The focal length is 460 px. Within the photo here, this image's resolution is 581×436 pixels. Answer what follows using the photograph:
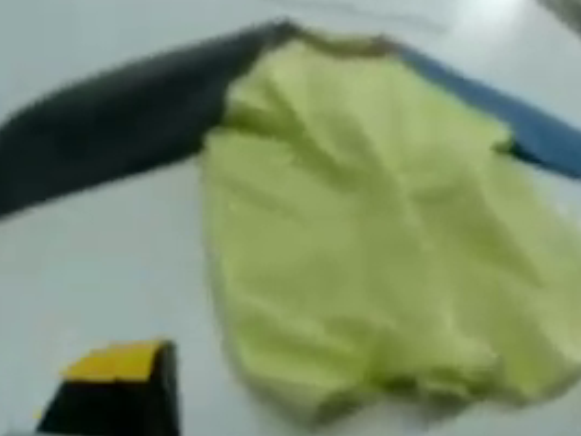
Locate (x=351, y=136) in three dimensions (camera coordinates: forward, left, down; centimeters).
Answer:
(33.5, -4.4, -6.0)

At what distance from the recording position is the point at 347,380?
21.4cm

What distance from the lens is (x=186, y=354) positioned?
0.230 metres

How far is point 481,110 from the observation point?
46.0 cm

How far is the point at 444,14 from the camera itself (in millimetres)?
660

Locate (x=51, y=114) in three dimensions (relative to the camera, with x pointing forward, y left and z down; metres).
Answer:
(0.297, 0.178, -0.063)

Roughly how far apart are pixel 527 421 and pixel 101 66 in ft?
1.356

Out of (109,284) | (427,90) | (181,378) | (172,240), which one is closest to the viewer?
(181,378)

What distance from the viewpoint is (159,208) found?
0.290 m

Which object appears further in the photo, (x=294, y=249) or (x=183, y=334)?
(x=294, y=249)

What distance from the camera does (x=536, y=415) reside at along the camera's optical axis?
0.763ft

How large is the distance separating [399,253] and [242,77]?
197mm

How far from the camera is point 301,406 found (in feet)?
0.726

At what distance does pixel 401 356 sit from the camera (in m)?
0.223

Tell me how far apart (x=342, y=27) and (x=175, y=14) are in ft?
0.677

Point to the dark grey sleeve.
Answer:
(38, 166)

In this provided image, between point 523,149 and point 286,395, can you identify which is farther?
point 523,149

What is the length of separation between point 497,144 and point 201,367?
33.3 cm
